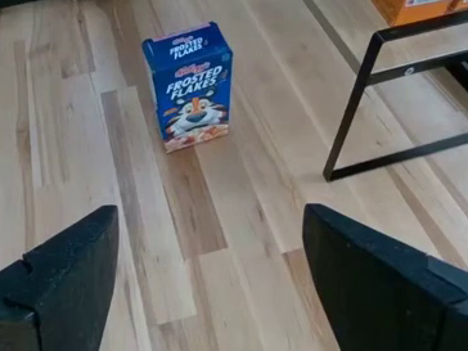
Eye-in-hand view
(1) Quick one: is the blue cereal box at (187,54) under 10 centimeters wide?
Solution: Yes.
